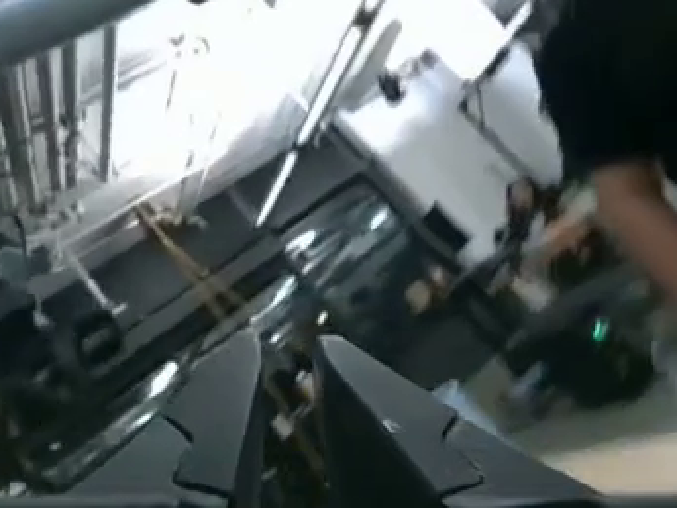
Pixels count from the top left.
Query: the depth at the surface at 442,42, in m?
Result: 4.750 m.
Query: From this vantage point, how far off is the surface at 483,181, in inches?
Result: 191.1 in.
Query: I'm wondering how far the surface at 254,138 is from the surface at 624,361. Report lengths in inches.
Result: 125.2 in.
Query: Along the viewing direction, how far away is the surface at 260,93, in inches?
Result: 186.6 in.
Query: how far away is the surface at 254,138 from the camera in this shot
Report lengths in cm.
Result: 530.9 cm.
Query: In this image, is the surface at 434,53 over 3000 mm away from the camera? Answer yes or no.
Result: Yes.
